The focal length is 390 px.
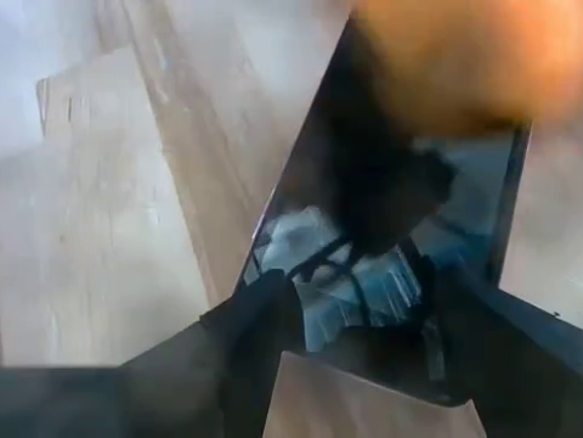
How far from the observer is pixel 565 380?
0.183ft

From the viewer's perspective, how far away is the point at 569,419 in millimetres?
56

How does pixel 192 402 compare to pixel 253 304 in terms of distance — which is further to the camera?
pixel 253 304

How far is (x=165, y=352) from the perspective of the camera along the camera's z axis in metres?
0.064

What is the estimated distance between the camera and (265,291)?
9.0 cm

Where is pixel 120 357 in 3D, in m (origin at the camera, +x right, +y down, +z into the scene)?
(-0.050, 0.041, 0.121)

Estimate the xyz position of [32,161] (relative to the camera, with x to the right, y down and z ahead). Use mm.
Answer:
(-95, -21, 155)

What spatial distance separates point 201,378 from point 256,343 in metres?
0.024

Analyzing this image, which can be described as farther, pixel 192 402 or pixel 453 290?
pixel 453 290

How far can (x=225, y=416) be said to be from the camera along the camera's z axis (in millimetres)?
62

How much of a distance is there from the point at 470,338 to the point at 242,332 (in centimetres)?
5.2

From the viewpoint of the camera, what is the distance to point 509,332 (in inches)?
2.76

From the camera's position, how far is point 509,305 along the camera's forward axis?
0.077m

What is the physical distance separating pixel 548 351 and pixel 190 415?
5.6 centimetres

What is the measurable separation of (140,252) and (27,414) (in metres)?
0.098

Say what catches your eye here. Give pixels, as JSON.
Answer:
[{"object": "phone", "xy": [428, 231]}]

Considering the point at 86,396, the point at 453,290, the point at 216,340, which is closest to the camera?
the point at 86,396

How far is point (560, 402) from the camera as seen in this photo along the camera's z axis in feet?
0.188
